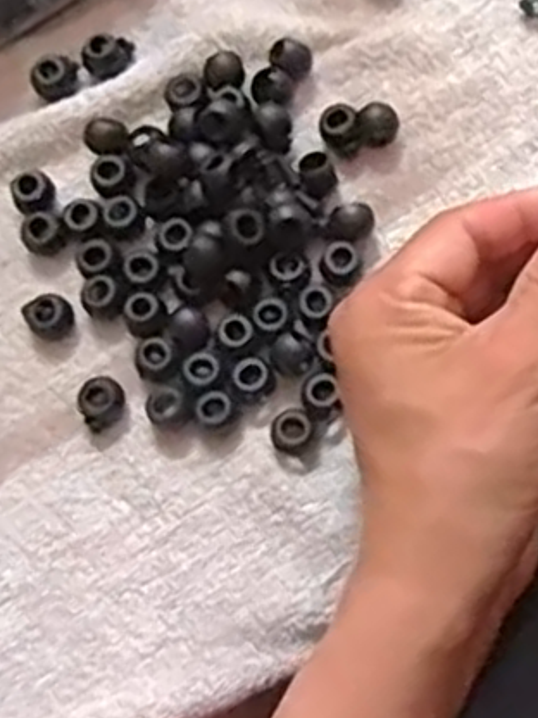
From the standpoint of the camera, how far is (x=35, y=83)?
0.424 meters

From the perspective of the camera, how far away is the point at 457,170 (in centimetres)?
40.4

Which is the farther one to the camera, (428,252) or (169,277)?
(169,277)

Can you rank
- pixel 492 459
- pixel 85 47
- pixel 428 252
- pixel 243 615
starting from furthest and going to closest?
1. pixel 85 47
2. pixel 243 615
3. pixel 428 252
4. pixel 492 459

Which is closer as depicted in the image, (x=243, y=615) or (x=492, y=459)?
(x=492, y=459)

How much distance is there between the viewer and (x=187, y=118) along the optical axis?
0.412 m

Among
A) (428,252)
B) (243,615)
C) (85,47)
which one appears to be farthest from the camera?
(85,47)

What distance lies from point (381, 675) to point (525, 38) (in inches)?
9.72

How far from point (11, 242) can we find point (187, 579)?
0.454ft

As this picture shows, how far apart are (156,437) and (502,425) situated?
0.441ft

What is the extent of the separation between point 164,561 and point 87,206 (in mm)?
128

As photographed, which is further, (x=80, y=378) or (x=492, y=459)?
(x=80, y=378)

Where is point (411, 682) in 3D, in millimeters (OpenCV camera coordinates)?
(39, 88, 298)

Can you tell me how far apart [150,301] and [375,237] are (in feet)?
0.269

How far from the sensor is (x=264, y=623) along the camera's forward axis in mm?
369

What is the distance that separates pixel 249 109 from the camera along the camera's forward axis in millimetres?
410

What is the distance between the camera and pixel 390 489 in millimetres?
305

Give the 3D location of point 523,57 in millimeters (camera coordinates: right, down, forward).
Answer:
(96, -113, 414)

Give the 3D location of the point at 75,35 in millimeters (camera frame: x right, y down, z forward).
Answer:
(-71, -120, 431)

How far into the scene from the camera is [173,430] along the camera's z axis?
1.273 ft

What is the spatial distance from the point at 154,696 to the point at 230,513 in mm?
64

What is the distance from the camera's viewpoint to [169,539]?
0.381 meters

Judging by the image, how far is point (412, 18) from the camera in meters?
0.422
